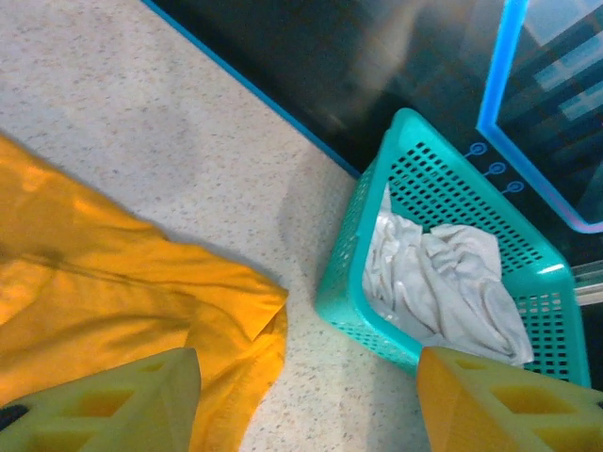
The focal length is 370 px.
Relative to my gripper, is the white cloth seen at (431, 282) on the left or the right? Right.
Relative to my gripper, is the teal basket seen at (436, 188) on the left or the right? Right.
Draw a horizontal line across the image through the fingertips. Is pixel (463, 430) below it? Yes.
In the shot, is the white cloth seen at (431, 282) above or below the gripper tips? Above.
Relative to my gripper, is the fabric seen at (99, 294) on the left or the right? Left.
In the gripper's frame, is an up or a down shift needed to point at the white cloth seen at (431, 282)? Down.
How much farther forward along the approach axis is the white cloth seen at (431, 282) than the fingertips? Approximately 0.299 meters.
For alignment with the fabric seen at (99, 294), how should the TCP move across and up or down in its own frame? Left: 0.147 meters, then down: 0.084 meters.
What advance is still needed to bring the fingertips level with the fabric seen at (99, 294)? Approximately 0.144 meters.
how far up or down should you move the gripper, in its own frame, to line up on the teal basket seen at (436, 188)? Down: 0.087 meters.
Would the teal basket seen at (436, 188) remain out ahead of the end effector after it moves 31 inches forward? No.
